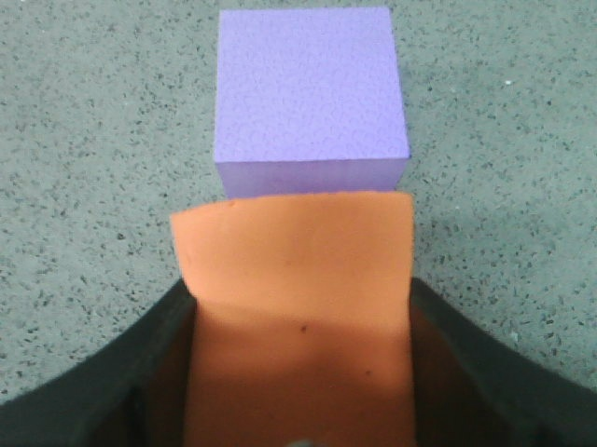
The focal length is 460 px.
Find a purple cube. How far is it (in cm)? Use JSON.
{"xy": [310, 98], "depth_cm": 14.7}
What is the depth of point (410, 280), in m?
0.111
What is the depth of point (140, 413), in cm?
7.6
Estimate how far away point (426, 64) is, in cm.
22.6
